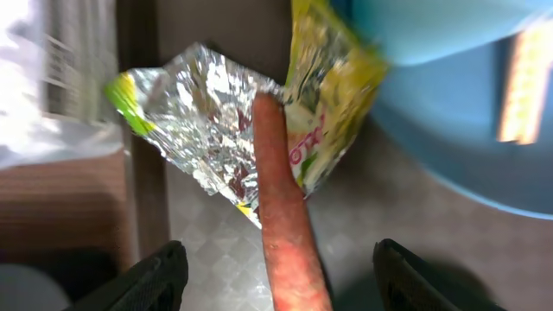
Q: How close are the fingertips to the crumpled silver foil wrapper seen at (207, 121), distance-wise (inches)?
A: 3.0 inches
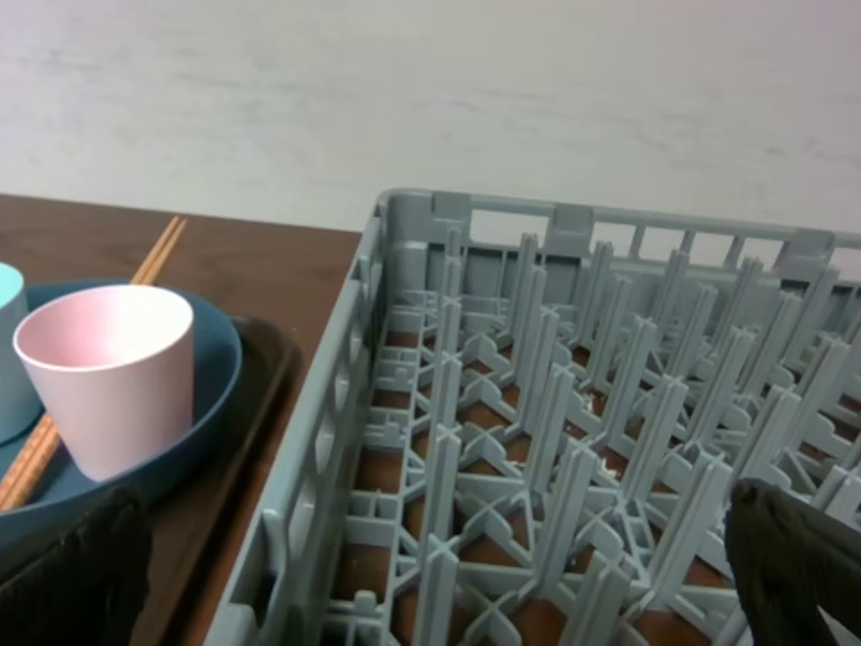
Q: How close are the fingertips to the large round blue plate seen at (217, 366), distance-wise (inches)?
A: 11.1 inches
